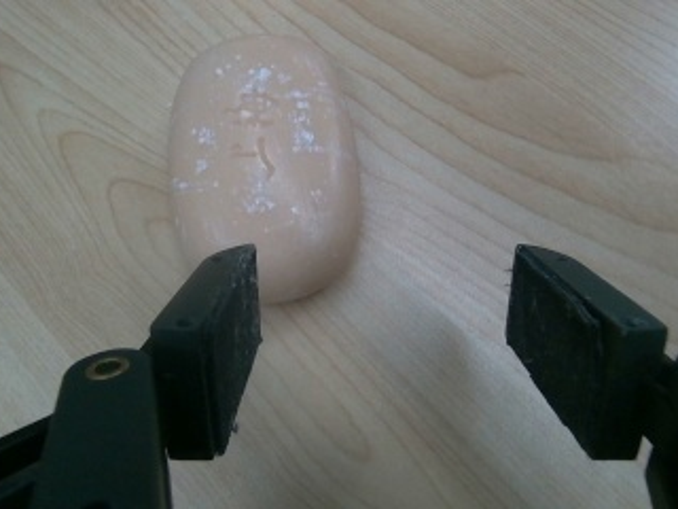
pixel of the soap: (263, 160)
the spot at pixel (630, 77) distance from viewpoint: 159 mm
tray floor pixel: can't see any tray floor
